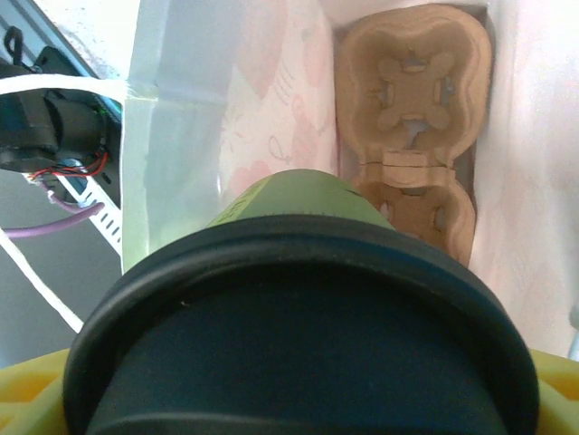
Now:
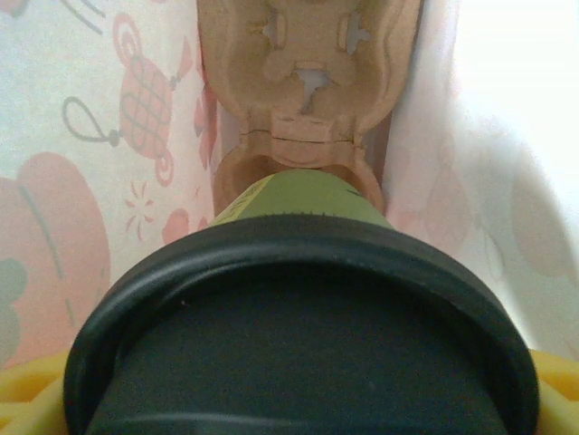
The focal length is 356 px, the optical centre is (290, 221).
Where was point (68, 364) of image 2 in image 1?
on the gripper
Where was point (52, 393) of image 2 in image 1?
on the gripper
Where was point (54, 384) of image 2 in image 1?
on the gripper
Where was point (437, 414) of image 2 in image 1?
on the gripper
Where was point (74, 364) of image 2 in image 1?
on the gripper
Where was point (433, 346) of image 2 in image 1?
on the gripper
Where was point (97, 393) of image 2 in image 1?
on the gripper
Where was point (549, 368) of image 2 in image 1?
on the gripper
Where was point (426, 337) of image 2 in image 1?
on the gripper
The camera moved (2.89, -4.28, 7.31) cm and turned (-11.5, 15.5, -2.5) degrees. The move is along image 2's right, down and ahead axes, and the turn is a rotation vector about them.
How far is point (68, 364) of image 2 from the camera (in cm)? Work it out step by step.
Match in image 1: it moves with the camera, so can't triangulate
Depth by eye ≈ 6.4 cm
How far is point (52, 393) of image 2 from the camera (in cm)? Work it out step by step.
Match in image 1: it moves with the camera, so can't triangulate
Depth by eye ≈ 6.3 cm
